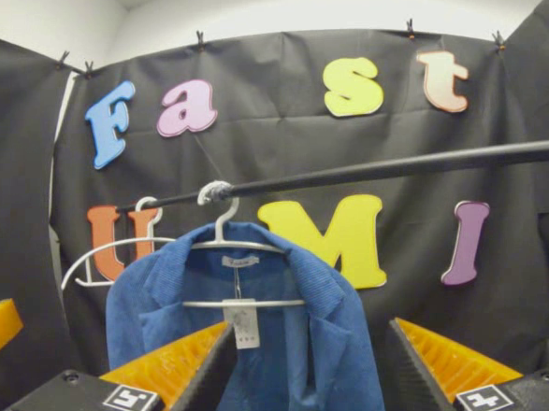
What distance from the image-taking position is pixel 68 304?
0.426m

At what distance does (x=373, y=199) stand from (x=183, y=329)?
277 millimetres

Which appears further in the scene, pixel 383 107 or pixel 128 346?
pixel 383 107

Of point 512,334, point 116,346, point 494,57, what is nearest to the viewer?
point 116,346

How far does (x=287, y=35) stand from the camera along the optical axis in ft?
1.434

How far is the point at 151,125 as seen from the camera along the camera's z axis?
1.363 ft

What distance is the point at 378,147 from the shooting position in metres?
0.369

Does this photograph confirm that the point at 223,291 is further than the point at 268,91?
No

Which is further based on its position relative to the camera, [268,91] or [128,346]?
[268,91]

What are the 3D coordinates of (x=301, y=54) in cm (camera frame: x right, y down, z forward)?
(3.6, -27.3, 42.1)

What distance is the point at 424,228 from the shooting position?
1.108 feet

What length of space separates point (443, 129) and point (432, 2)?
2.626ft

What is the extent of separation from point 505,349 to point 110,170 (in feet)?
2.190

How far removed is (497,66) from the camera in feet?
1.232

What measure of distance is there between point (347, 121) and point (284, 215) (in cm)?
16.7

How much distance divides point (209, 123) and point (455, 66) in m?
0.411

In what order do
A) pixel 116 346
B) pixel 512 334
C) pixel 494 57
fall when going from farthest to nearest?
pixel 494 57, pixel 512 334, pixel 116 346

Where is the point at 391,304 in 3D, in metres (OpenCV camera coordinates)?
(0.143, 0.140, 0.334)

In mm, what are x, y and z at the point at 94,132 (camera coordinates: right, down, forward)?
(-308, -139, 428)

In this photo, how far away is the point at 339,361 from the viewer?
0.447ft

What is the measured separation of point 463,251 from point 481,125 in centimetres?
21.8

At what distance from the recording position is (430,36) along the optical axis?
16.38 inches

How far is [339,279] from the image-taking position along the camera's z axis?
6.06 inches
